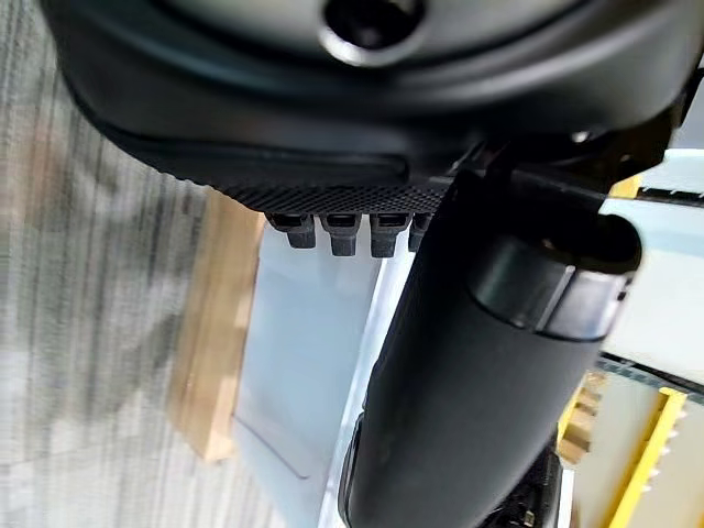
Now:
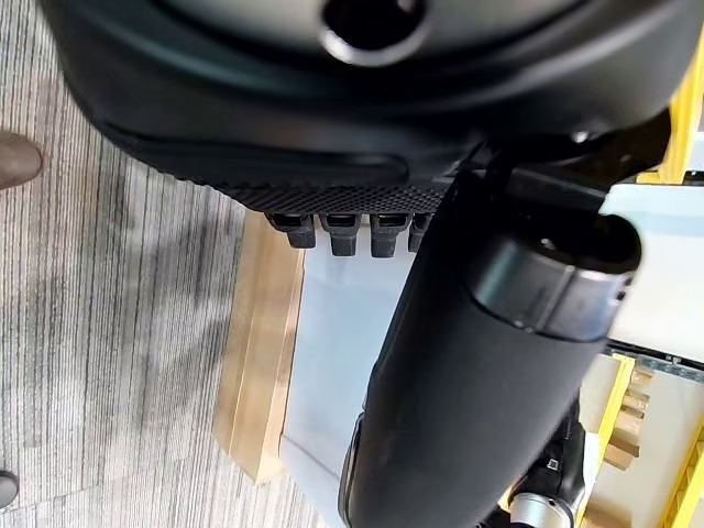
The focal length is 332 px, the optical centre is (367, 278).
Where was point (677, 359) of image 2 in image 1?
[630, 362]
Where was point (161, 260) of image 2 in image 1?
[113, 235]
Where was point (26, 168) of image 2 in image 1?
out of view
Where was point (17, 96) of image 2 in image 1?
out of view
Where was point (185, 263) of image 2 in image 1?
[139, 240]
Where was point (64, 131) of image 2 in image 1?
[11, 96]
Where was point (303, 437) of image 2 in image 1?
[249, 419]
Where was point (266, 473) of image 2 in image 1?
[216, 451]
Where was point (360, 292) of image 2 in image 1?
[309, 280]
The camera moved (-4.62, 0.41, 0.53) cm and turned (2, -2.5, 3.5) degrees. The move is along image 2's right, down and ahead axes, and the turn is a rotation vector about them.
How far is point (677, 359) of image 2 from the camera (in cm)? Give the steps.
Same point in image 1: (630, 362)
Lens distortion: small
Without the rotation = (630, 362) rotated by (-2, 2.5, -3.5) degrees = (662, 360)
Shift in x = 662 - 677 = -15 px
Pixels from centre = 662 - 367 = 295 px
Depth = (focal length × move right - pixels from centre × move ahead) / shift = (332 × (-4.62) - 295 × 0.53) / (-15) = (-1533.84 - 156.35) / (-15) = -1690.19 / (-15) = 112.7 cm
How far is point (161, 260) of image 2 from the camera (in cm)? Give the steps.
Same point in image 1: (113, 235)
Lens distortion: small
Without the rotation = (113, 235) rotated by (-2, 2.5, -3.5) degrees = (134, 262)
Shift in x = 134 - 161 = -27 px
Pixels from centre = 134 - 367 = -233 px
Depth = (focal length × move right - pixels from centre × move ahead) / shift = (332 × (-4.62) - (-233) × 0.53) / (-27) = (-1533.84 - (-123.49)) / (-27) = -1410.35 / (-27) = 52.2 cm
